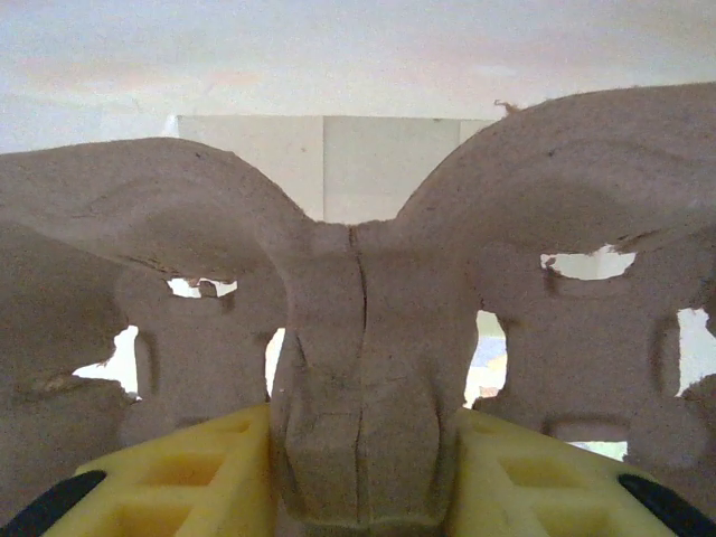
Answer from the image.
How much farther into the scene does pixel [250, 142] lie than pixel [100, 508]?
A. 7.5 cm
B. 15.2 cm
B
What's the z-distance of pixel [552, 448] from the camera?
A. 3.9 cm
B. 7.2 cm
B
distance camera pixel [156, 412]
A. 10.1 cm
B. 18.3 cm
A
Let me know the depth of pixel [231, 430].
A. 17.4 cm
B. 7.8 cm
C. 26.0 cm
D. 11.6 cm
B
